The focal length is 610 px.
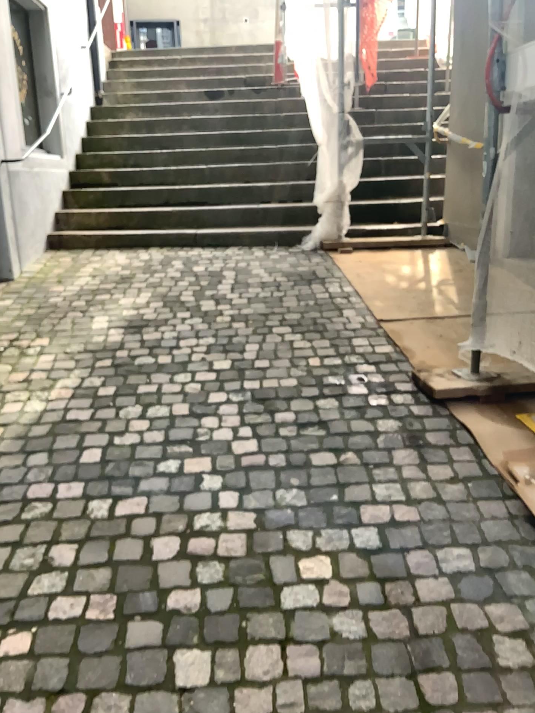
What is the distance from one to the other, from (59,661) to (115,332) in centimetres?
208

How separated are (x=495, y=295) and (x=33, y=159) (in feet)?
12.2

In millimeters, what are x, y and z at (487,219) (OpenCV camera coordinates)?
(844, -528, 2340)

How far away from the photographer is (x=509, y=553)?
5.75ft

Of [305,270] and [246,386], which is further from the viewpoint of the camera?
[305,270]

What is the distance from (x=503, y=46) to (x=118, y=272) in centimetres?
292

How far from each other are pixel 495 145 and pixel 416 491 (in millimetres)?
1307

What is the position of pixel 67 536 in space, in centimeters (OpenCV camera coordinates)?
(-61, 55, 188)

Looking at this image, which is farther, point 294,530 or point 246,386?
point 246,386

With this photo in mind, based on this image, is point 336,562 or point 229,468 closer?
point 336,562

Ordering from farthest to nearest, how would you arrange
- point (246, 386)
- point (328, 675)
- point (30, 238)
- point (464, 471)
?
point (30, 238)
point (246, 386)
point (464, 471)
point (328, 675)

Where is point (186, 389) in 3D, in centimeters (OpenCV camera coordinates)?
(-36, 15, 273)

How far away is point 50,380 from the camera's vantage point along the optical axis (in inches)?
112

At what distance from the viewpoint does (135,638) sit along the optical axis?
5.05 feet

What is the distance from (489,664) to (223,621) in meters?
0.65

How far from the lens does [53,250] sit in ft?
16.3

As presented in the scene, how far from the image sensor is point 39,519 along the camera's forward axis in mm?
1955

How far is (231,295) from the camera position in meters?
3.83

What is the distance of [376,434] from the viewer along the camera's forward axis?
2.35 metres

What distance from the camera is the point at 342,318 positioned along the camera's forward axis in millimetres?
3435

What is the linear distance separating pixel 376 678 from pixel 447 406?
133cm

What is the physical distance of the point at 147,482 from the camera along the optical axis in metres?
2.11

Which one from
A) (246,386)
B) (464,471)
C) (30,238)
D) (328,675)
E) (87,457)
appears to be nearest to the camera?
(328,675)
